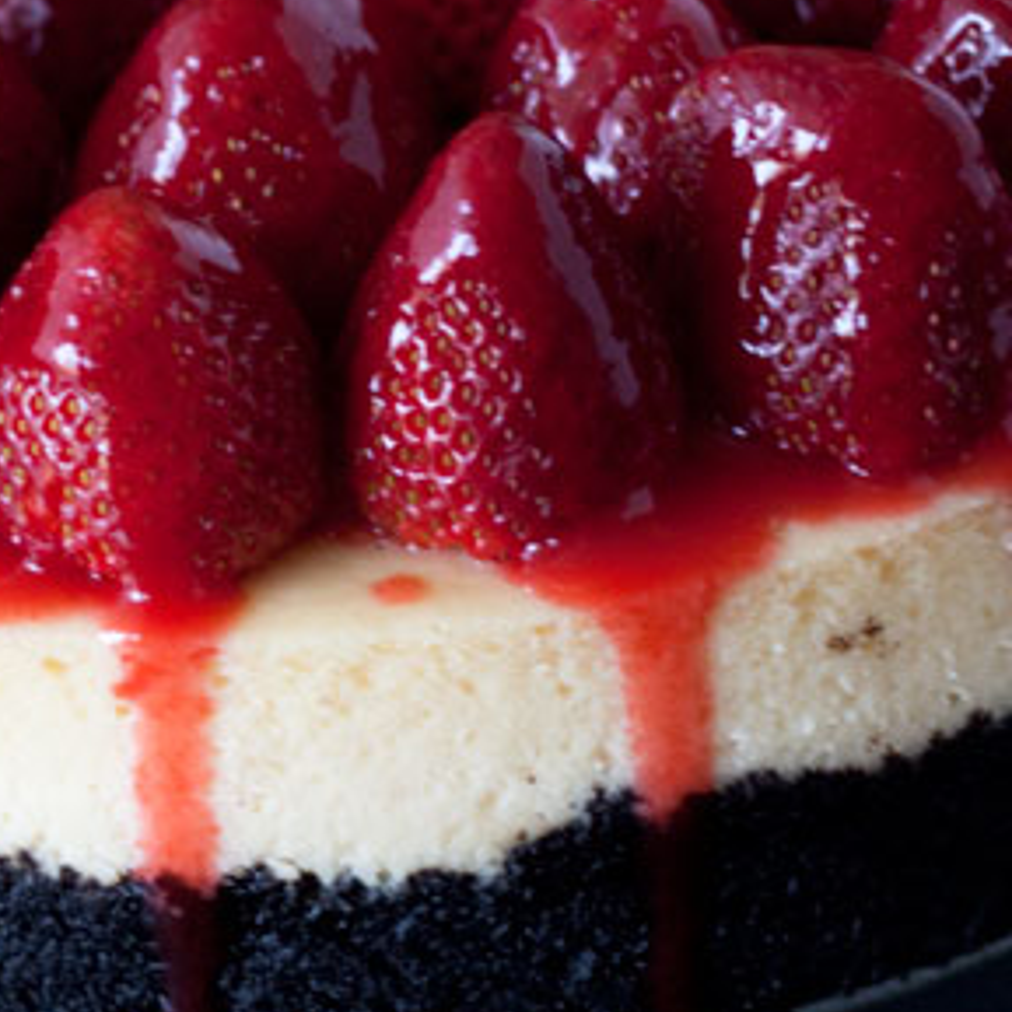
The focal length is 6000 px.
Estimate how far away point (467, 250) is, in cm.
48.3
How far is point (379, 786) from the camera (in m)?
0.496
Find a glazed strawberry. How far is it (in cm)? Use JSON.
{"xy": [506, 358], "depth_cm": 48.2}
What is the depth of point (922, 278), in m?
0.488
